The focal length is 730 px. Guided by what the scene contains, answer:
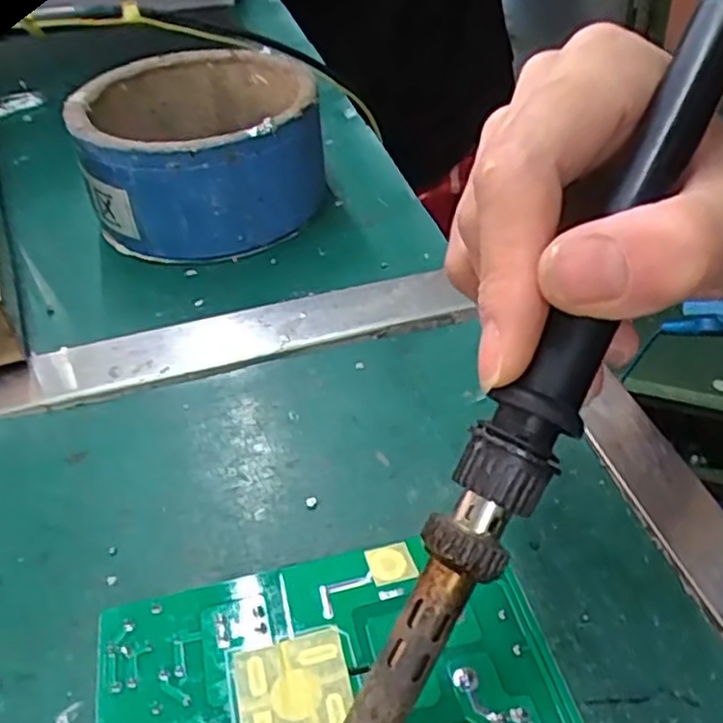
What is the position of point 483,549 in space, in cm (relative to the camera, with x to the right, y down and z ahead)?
(2.5, 3.9, 15.2)

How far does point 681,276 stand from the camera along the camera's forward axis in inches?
5.50

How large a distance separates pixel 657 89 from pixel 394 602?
14.3 cm

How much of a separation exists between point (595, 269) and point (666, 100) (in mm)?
50

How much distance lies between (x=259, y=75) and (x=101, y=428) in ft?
0.718

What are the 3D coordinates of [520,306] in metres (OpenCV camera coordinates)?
(0.033, -0.011, 0.150)

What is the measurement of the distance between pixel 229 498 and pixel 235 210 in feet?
0.485

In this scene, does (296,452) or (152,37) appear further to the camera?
(152,37)

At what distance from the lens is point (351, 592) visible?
0.201m

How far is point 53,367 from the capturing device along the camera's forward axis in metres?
0.303

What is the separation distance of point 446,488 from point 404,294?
105 mm

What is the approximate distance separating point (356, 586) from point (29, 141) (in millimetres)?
405

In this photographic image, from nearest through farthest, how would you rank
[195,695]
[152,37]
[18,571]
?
[195,695] → [18,571] → [152,37]

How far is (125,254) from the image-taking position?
0.367 meters

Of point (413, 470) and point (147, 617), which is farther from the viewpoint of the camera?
point (413, 470)

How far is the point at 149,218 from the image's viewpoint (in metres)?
0.341

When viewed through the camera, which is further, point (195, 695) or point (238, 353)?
point (238, 353)

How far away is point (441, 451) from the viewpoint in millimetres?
263

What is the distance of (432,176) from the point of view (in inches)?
46.41

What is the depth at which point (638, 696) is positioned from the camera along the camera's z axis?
19.8cm

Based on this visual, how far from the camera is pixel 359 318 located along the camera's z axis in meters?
0.314

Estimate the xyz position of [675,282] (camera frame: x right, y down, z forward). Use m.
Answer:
(0.061, -0.015, 0.141)

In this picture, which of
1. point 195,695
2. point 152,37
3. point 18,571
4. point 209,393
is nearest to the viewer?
point 195,695
